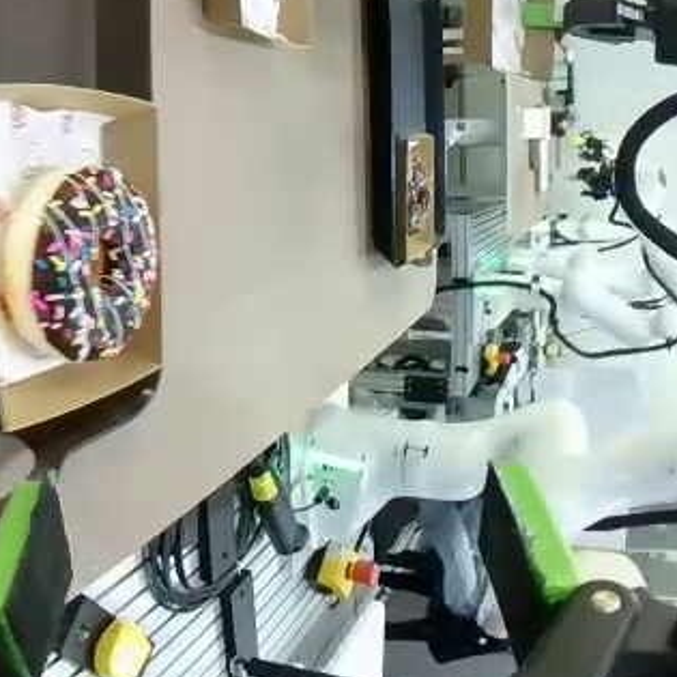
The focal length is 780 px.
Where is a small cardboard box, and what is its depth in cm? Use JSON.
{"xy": [67, 387], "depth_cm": 36.1}
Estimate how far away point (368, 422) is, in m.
1.112
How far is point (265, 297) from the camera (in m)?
0.622
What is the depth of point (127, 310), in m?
0.376
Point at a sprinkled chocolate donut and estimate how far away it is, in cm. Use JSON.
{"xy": [82, 231], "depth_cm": 34.3}
